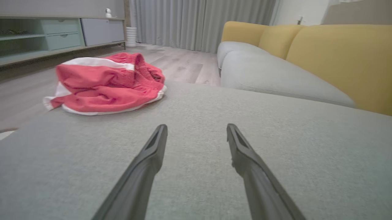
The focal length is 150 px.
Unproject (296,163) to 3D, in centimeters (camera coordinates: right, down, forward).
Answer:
(14.3, 6.7, 20.9)

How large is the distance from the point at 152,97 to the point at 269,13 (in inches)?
151.84

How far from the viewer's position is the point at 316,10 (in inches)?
62.42

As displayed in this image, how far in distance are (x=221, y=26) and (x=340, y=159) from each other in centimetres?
368.9

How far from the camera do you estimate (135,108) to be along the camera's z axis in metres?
0.28

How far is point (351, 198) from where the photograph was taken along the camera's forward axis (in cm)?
17.3

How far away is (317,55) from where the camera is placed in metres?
1.03

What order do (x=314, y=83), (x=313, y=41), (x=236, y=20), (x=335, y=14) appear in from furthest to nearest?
1. (x=236, y=20)
2. (x=335, y=14)
3. (x=313, y=41)
4. (x=314, y=83)

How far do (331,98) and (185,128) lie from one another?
696 millimetres

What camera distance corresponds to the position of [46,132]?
225 millimetres

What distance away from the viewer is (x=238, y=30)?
2.55 metres

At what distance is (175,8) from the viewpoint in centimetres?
320.4

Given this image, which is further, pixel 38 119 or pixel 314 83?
pixel 314 83

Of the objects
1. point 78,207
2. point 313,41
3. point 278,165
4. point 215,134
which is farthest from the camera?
point 313,41

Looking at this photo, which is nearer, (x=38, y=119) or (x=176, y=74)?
(x=38, y=119)

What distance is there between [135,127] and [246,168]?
0.692 feet

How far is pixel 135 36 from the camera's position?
2901mm

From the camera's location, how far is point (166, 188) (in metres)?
0.17

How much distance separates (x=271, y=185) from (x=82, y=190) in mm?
192

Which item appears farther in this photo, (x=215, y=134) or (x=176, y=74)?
(x=176, y=74)

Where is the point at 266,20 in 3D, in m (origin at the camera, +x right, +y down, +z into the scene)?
(1.505, -2.066, 3.134)

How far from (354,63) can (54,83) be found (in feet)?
6.77

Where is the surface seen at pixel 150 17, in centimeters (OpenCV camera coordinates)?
(-103.9, -226.4, 334.2)
